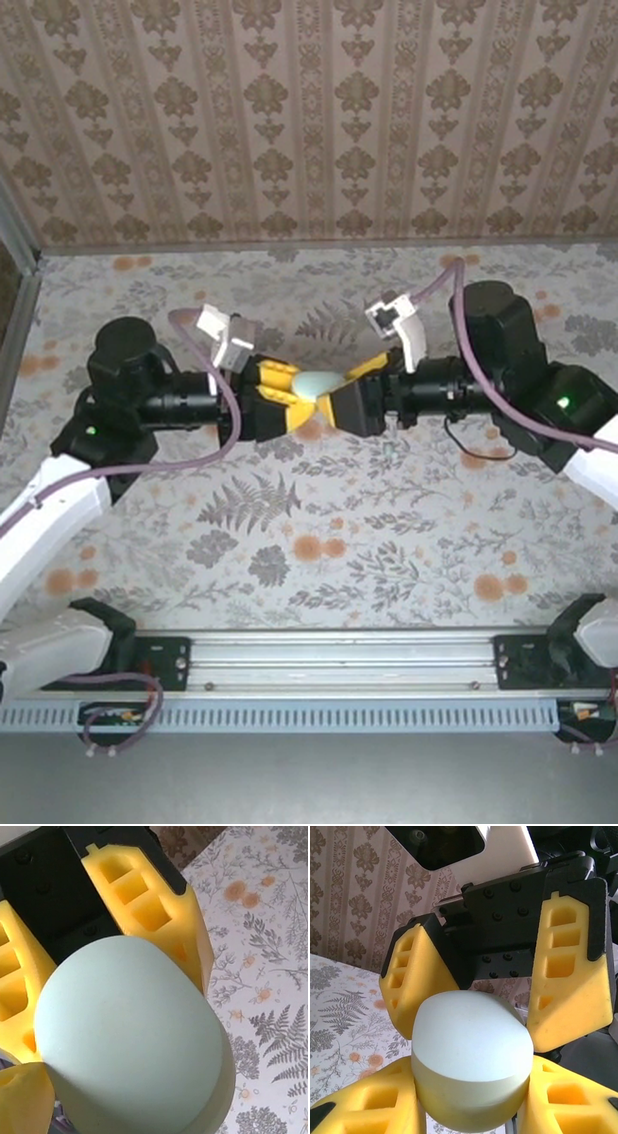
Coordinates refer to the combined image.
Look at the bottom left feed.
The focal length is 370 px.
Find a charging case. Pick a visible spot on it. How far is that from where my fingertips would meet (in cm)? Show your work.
Where the fingertips would meet: pixel (182, 1077), depth ~ 9.3 cm
Charging case: pixel (128, 1042), depth ~ 8.1 cm
Forward = object depth - fingertip depth = 8.1 - 9.3 = -1.2 cm
Right of the fingertips ~ -1.2 cm
Down from the fingertips ~ -1.3 cm
Distance = sqrt(forward**2 + right**2 + down**2) = sqrt((-1.2)**2 + (-1.2)**2 + (-1.3)**2) = 2.1 cm
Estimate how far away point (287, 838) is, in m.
0.590
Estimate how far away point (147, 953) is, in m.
0.094
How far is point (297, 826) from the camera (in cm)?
59.1
